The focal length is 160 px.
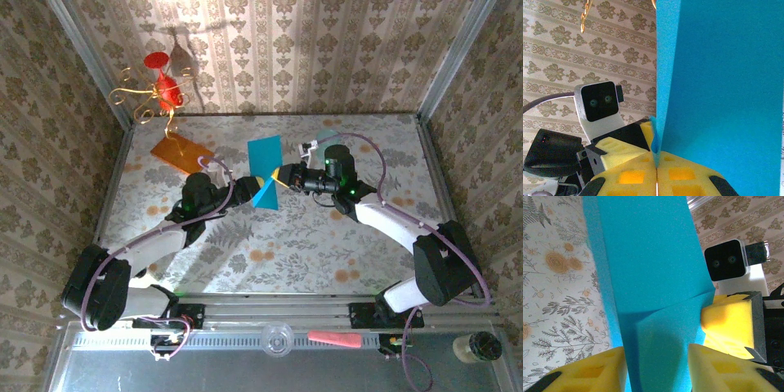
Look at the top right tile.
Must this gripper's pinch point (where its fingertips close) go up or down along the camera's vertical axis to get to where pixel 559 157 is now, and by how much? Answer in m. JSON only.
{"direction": "down", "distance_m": 0.042}

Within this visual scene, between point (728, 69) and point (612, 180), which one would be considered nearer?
point (612, 180)

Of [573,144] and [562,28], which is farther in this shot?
[562,28]

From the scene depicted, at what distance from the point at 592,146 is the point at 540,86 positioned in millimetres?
593

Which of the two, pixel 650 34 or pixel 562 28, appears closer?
pixel 562 28

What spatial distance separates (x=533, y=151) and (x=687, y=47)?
21.5 cm

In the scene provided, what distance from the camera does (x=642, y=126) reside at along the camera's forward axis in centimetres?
18.8

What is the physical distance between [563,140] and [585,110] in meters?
0.07

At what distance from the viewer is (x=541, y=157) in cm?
19.6

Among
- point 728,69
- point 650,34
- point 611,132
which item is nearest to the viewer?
point 728,69

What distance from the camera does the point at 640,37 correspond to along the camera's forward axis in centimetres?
68.4

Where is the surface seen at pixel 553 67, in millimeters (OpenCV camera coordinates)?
(-387, -117, 600)

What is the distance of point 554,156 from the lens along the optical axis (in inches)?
7.99

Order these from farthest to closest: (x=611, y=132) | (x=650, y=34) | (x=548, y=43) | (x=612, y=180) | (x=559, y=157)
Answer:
(x=650, y=34) → (x=548, y=43) → (x=559, y=157) → (x=611, y=132) → (x=612, y=180)

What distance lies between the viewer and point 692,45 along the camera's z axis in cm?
12.3

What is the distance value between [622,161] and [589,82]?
0.59 meters

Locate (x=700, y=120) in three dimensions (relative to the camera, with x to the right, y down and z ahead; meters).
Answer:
(0.037, 0.019, 0.130)

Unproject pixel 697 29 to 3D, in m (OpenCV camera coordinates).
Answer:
(0.033, -0.053, 0.122)

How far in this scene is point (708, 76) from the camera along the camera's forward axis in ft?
0.41

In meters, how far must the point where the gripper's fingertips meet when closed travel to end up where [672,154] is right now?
0.01

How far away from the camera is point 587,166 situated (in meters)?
0.17

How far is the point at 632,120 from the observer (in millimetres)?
733

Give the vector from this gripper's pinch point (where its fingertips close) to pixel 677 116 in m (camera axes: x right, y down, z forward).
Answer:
(0.017, -0.020, 0.035)

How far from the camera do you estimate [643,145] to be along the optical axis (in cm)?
19.3

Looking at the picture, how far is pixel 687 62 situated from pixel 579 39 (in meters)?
0.62

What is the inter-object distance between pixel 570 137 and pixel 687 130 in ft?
0.61

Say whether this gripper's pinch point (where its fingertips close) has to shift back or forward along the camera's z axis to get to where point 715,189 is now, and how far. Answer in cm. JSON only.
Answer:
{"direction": "back", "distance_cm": 3.9}
